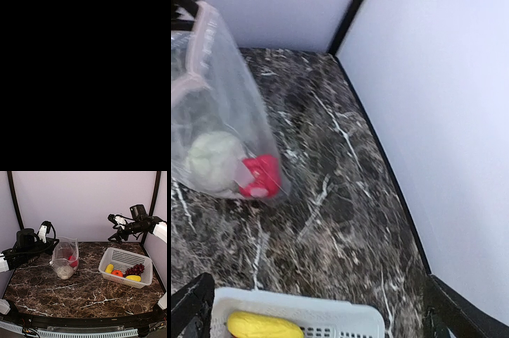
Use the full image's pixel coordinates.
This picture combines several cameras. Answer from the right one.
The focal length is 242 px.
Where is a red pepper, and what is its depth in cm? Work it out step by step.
Pixel: (261, 177)
Opposite edges: (260, 155), (260, 197)
Size in the image = 197 − 155 = 42 px
Real size ≈ 6.5 cm
Depth = focal length × real size / size in the image = 242 × 6.5 / 42 = 37.5 cm
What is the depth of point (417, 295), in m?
0.456
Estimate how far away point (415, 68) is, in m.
0.516
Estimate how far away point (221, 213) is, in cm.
41.1
